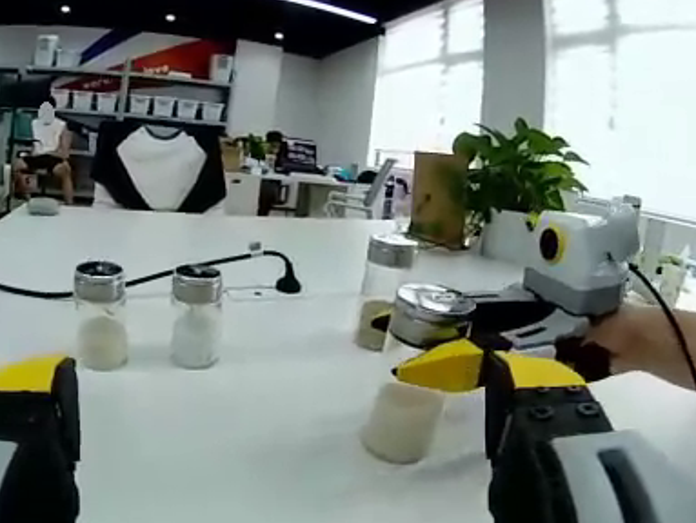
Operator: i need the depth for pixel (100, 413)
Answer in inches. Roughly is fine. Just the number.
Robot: 9
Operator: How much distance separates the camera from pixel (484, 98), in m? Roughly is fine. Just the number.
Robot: 2.73
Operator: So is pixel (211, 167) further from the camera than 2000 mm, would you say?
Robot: No
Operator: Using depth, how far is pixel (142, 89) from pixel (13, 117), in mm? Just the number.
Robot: 2011
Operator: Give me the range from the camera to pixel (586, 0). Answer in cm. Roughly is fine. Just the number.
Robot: 178
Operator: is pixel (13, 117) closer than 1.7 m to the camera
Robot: No
